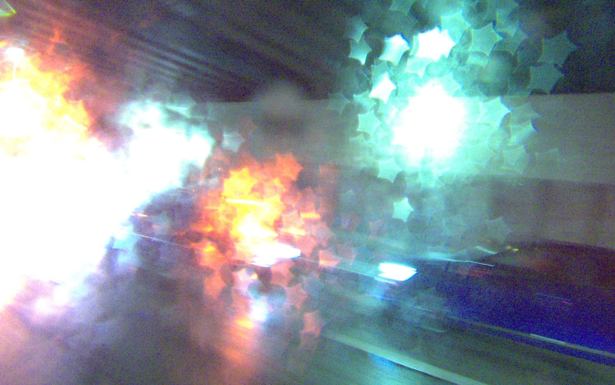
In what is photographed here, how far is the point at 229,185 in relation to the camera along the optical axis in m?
15.0

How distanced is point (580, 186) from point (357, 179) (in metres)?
5.77

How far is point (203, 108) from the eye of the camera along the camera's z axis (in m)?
16.3

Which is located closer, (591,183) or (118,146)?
(591,183)

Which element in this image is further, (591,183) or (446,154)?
(446,154)

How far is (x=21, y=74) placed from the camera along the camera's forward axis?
110 feet

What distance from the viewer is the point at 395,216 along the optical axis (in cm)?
1121

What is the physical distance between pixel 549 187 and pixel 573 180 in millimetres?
504

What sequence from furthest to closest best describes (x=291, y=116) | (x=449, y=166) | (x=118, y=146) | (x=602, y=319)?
(x=118, y=146) > (x=291, y=116) > (x=449, y=166) > (x=602, y=319)

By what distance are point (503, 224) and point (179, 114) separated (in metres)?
13.9

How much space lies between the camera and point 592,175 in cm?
876

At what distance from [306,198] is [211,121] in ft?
19.3

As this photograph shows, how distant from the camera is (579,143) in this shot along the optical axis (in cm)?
893

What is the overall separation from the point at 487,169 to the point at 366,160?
3495 mm

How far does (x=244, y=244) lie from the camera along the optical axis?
6405mm

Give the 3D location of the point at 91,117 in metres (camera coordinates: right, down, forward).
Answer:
(-29.28, -9.70, 50.14)

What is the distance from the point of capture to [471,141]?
10228 millimetres

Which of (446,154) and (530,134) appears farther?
(446,154)

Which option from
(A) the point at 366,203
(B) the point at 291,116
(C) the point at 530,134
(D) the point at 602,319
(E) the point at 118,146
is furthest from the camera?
(E) the point at 118,146

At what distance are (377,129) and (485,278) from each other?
7551 millimetres

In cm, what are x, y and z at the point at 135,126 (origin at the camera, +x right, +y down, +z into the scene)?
(-882, -323, 1897)

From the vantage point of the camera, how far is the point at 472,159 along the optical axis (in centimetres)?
1017

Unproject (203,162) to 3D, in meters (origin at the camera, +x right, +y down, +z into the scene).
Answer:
(-4.51, -1.24, 16.08)
